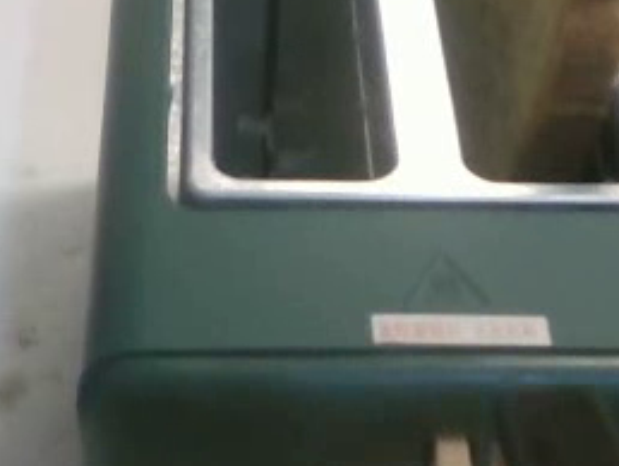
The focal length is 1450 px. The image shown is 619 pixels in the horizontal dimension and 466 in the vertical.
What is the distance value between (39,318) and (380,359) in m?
0.230

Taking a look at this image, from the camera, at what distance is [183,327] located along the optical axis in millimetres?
240

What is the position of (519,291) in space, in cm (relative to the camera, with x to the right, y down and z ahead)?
(3.6, 1.0, 25.0)

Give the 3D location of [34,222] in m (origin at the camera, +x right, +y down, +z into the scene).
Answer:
(-0.091, -0.004, 0.478)

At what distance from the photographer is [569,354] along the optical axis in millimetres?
243

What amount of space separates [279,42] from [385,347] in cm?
17.7

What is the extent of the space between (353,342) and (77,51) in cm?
32.9

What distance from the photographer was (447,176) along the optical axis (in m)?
0.269

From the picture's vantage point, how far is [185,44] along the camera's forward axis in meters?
0.294

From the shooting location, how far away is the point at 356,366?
23.9 cm

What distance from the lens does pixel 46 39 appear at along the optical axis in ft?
1.794

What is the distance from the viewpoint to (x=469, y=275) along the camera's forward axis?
0.252m

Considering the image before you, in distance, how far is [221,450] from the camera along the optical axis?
244mm

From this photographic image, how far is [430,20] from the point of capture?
303 millimetres

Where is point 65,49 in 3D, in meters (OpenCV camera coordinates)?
(-0.092, -0.069, 0.544)

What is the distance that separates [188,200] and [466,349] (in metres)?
0.058
